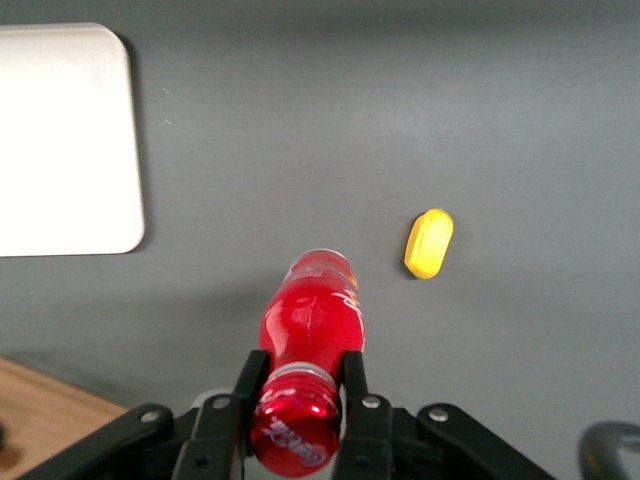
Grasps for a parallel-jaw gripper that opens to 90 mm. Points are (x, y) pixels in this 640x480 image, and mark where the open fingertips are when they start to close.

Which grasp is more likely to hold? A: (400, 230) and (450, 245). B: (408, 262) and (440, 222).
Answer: A

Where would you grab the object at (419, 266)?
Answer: [[400, 236], [448, 248]]

